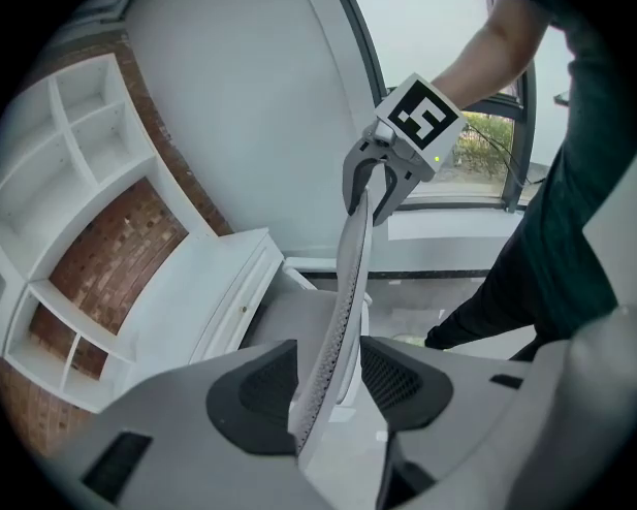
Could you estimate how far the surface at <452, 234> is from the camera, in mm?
~695 mm

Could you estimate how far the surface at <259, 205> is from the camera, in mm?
~923 mm

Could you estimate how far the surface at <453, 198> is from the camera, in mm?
~800 mm

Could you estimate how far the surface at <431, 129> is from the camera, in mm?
~108 mm

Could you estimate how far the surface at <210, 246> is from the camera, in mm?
~696 mm

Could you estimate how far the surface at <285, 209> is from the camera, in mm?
~888 mm

